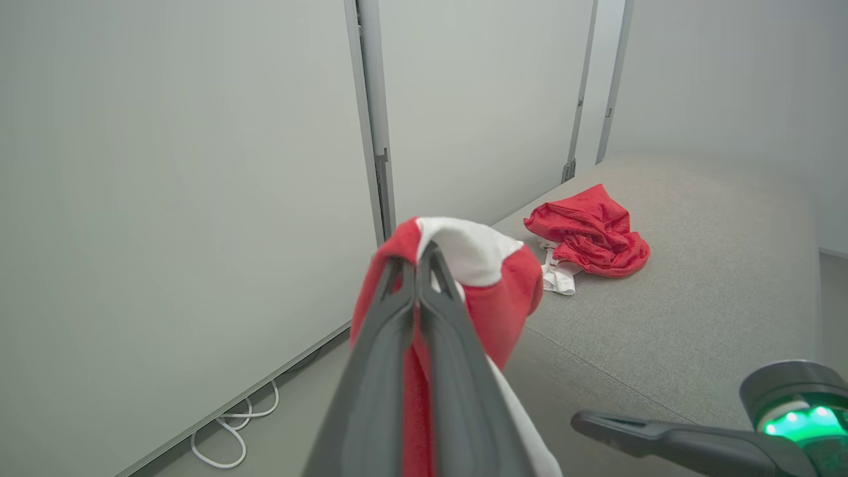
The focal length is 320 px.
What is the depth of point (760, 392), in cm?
14.1
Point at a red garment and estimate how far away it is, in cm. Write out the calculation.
Pixel: (581, 220)
Endpoints: (560, 200), (627, 275)
Span in pixels = √((627 - 560)² + (275 - 200)²) = 101 px
Actual span ≈ 15.5 cm
Distance = focal length · actual span / span in pixels = 320 · 15.5 / 101 = 49.1 cm
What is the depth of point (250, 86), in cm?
53.5
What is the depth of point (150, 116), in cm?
45.3
